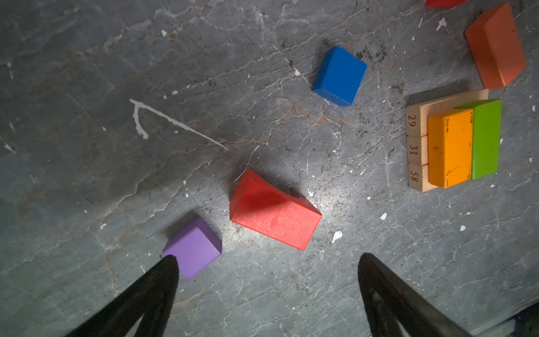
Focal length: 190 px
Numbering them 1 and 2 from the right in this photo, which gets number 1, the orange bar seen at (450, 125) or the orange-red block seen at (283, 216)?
the orange bar
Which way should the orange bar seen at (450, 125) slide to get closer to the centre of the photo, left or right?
left
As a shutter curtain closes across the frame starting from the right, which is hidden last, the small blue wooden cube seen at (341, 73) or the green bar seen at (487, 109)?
the small blue wooden cube
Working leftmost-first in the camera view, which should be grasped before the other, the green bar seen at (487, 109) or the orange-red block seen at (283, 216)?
the orange-red block
